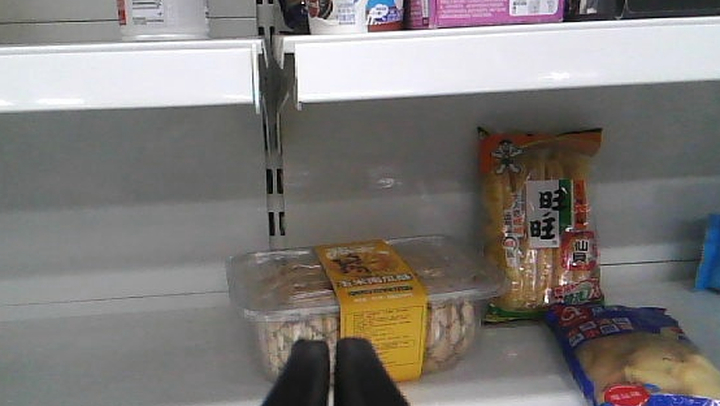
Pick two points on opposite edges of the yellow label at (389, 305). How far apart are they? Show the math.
Physical span ≈ 7.3 cm
Endpoints: (341, 320), (426, 294)
Span in the image = √((426 - 341)² + (320 - 294)²) = 89 px
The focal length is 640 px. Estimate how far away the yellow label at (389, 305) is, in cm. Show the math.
Depth = focal length · physical span / span in the image = 640 · 7.3 / 89 = 52.5 cm
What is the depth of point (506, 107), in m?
0.709
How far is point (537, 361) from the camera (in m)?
0.598
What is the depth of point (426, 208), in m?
0.733
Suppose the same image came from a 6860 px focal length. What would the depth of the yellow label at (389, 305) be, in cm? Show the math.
Depth = focal length · physical span / span in the image = 6860 · 7.3 / 89 = 562.7 cm
